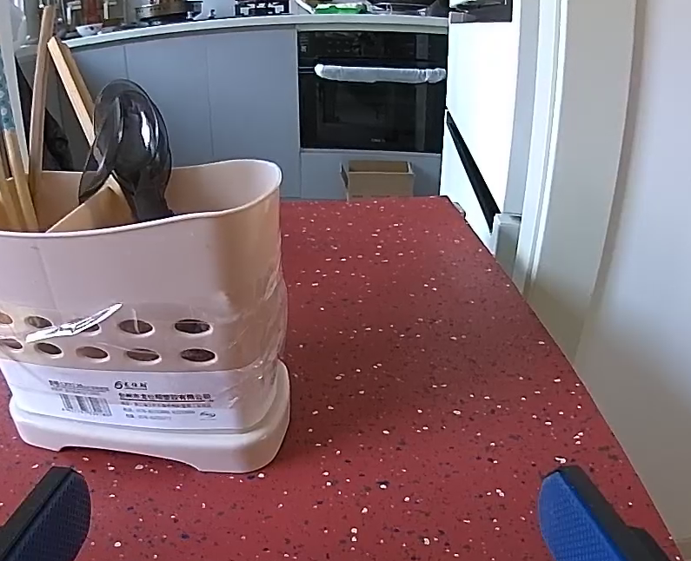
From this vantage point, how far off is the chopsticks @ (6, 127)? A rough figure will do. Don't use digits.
Twenty-four centimetres
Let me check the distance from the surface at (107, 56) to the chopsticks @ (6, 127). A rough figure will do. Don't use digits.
One hundred ninety-eight centimetres
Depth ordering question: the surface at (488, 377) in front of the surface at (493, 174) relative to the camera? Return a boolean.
True
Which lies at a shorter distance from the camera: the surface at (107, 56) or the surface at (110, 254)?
The surface at (110, 254)
